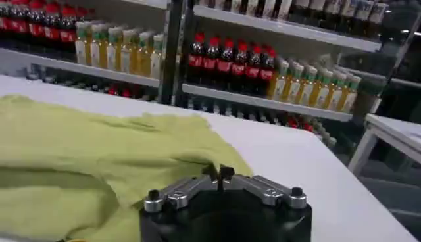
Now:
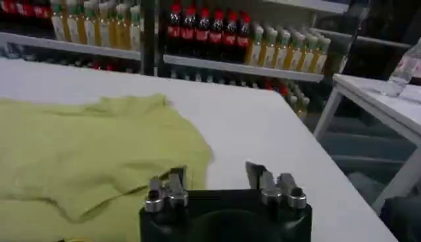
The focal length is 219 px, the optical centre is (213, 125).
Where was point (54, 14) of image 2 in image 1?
[79, 39]
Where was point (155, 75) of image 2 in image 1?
[172, 104]
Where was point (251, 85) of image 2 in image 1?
[272, 121]
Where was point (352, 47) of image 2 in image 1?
[385, 88]
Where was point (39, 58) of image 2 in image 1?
[58, 79]
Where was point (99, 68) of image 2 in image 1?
[115, 93]
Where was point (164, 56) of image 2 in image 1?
[183, 85]
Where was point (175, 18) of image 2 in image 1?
[197, 48]
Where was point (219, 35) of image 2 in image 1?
[242, 67]
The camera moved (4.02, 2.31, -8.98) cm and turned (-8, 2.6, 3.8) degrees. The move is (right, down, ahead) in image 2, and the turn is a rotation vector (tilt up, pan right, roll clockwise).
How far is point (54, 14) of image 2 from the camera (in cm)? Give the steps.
Match in image 1: (79, 39)
Lens distortion: small
With the camera's turn undone = (79, 39) rotated by (8, -2.6, -3.8) degrees = (48, 9)
Shift in x = 48 − 54 = -6 px, too small to triangulate
Depth by eye ≈ 102.7 cm
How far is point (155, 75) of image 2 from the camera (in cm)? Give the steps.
Match in image 1: (172, 104)
Lens distortion: small
With the camera's turn undone = (172, 104) rotated by (8, -2.6, -3.8) degrees = (158, 75)
Shift in x = 158 − 155 = 3 px, too small to triangulate
Depth by eye ≈ 109.3 cm
